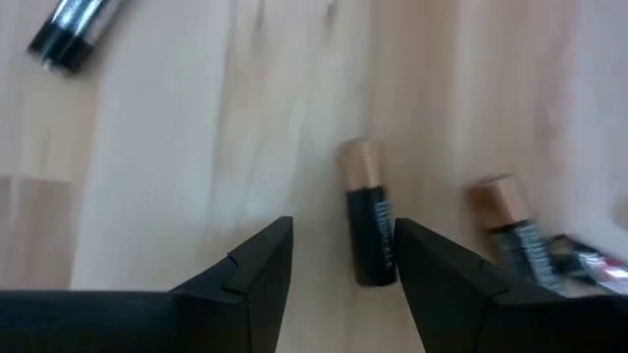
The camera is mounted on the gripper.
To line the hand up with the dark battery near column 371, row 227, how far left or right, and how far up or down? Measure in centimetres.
Just 0.8 centimeters right and 0.4 centimeters up.
